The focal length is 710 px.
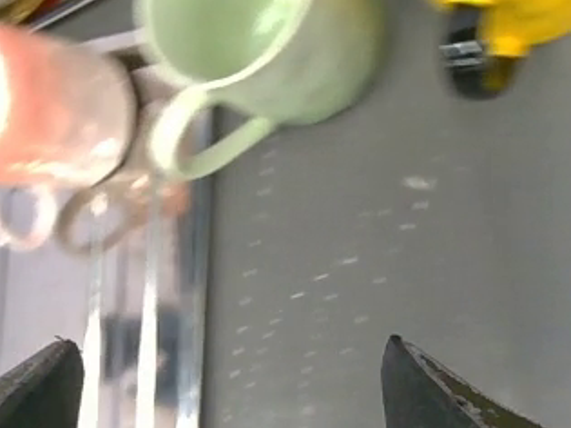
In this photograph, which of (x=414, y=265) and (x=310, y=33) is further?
(x=414, y=265)

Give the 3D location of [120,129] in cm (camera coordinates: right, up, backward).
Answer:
(-9.8, 5.0, -42.0)

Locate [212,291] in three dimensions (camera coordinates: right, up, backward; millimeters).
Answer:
(-40, -42, -387)

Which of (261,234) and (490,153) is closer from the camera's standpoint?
(490,153)

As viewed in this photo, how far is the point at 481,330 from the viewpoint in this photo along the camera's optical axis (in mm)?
317

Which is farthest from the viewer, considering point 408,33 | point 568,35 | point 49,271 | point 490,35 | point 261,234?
point 49,271

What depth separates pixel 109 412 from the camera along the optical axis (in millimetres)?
410

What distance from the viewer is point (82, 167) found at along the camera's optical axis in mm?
412

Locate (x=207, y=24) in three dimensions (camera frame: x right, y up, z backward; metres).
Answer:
(-0.038, 0.091, -0.349)

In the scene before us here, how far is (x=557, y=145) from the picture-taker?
1.028 ft

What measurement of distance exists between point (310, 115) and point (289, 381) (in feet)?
0.44

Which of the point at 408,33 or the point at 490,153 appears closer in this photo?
the point at 490,153

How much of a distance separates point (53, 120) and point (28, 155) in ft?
0.07

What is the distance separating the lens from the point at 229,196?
1.280ft

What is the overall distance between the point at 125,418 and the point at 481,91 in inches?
10.57

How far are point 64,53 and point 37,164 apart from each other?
6.3cm

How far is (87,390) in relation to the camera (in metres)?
0.42

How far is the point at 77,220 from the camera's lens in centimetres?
44.4

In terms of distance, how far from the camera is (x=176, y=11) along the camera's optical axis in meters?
0.33

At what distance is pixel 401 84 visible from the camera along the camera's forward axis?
352mm

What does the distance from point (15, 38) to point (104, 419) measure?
0.22 metres

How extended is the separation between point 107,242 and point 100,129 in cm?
6.9

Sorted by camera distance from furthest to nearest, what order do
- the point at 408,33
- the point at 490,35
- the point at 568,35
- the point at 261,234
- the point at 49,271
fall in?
the point at 49,271, the point at 261,234, the point at 408,33, the point at 568,35, the point at 490,35
